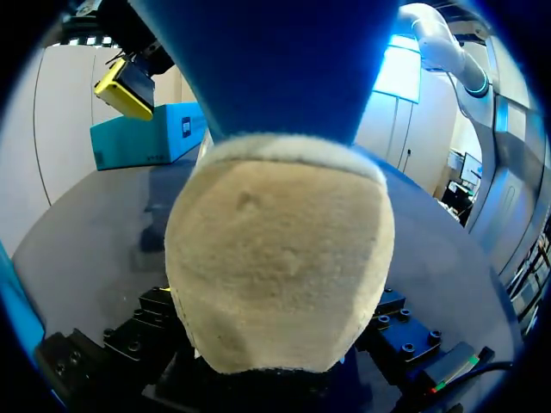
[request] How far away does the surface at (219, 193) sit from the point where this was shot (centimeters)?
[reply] 4.5
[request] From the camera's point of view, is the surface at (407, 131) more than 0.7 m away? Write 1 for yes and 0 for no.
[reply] 1
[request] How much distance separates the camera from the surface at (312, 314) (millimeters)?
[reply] 44
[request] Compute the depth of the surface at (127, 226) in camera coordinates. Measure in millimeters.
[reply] 177
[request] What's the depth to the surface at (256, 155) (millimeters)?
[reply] 48
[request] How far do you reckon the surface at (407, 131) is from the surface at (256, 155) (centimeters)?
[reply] 261.8
